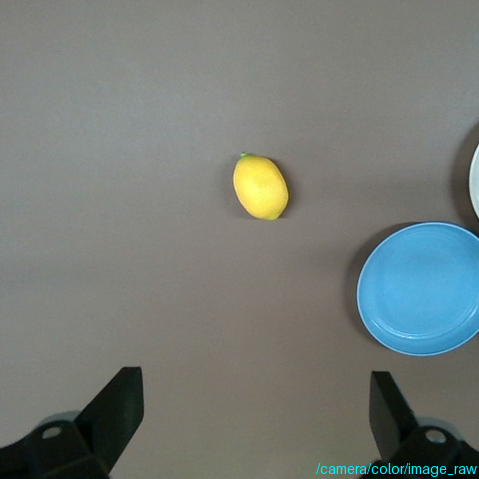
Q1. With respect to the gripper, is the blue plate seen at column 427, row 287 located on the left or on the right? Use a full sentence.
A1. Relative to my fingers, the blue plate seen at column 427, row 287 is on my right.

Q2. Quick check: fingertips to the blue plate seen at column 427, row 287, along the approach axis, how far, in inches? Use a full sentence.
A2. Only counting the approach direction, the blue plate seen at column 427, row 287 is forward of the fingertip plane by 15.4 inches.

